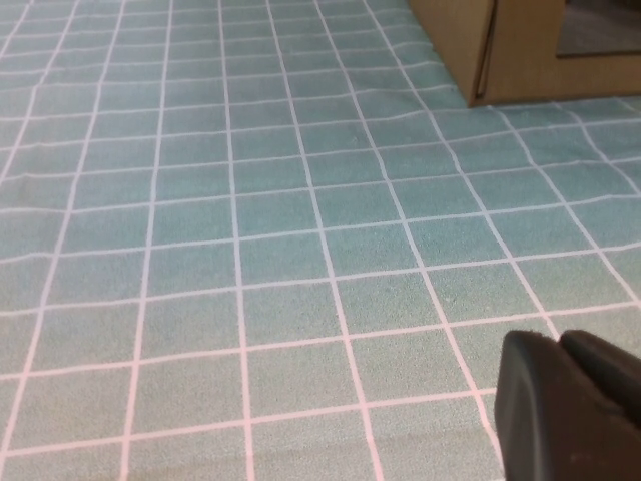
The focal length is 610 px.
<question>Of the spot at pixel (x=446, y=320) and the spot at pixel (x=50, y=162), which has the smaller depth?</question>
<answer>The spot at pixel (x=446, y=320).</answer>
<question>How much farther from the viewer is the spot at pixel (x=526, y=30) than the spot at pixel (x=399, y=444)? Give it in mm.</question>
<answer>Around 156 millimetres.</answer>
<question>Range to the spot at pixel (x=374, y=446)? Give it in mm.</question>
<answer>Around 236 millimetres.</answer>
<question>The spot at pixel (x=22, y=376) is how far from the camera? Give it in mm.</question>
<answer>Around 264 millimetres.</answer>
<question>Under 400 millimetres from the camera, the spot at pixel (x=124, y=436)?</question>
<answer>Yes.</answer>
